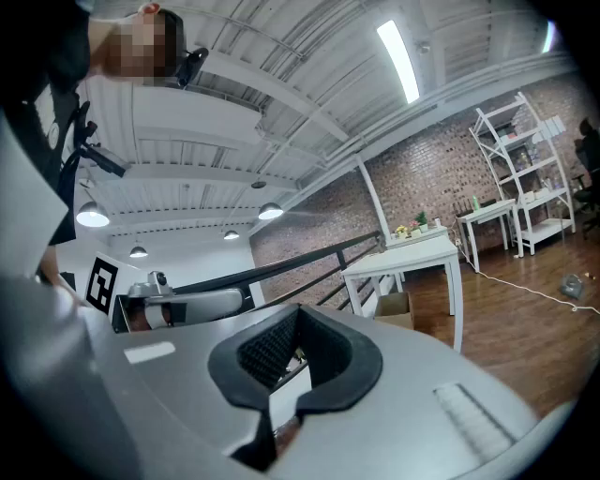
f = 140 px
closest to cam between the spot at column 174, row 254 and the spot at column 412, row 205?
the spot at column 412, row 205
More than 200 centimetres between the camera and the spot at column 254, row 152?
yes
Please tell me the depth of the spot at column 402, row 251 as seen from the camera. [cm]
about 101 centimetres
